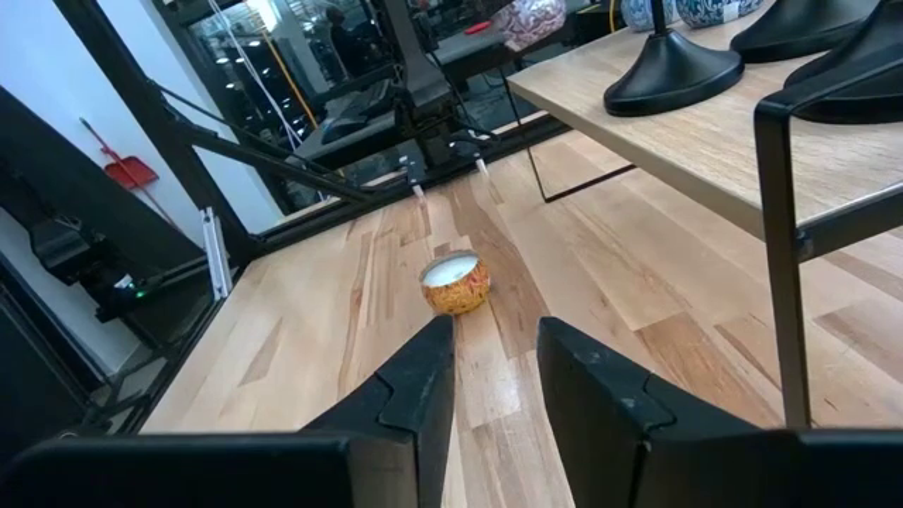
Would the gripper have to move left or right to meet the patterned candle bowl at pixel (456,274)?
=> left
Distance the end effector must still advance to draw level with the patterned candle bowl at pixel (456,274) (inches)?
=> about 10.7 in
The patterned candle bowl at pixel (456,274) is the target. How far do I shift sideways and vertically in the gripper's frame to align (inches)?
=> 0.6 in to the left and 3.9 in down
